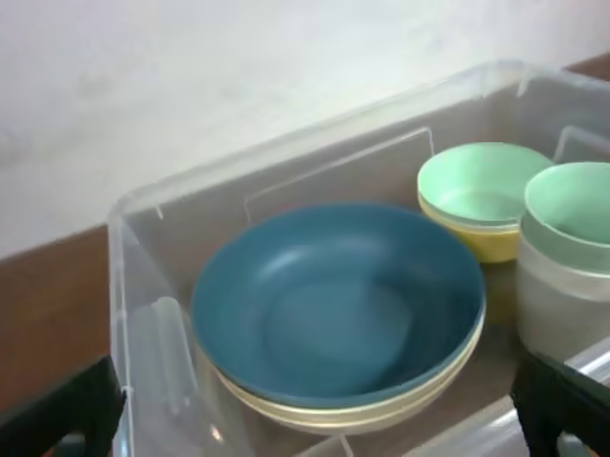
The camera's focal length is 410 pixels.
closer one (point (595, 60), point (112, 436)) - Point (112, 436).
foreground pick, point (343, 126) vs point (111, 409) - Point (111, 409).
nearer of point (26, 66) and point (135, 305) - Point (135, 305).
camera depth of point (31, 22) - 442 mm.
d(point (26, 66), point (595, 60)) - 817 mm.
